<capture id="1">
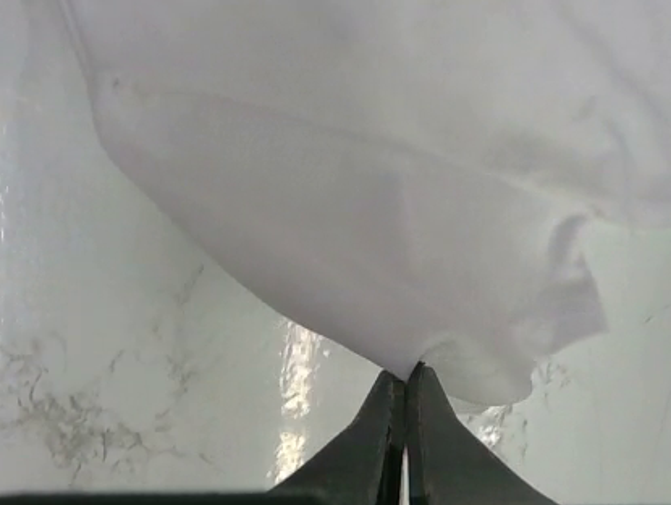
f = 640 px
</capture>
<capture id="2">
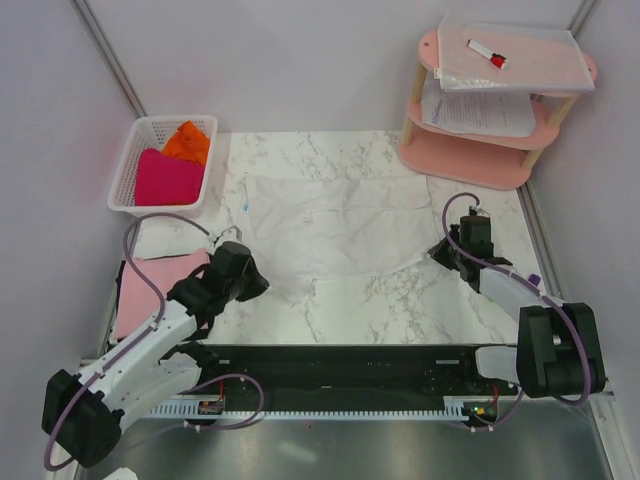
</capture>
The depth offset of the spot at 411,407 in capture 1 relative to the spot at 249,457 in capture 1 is -10.8 centimeters.
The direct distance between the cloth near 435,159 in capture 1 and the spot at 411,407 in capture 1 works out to 12.9 centimeters.
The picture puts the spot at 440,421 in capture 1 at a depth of 10.8 centimeters.
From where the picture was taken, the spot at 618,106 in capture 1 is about 24.9 centimeters away.
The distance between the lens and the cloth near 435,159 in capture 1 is 22.8 centimeters.
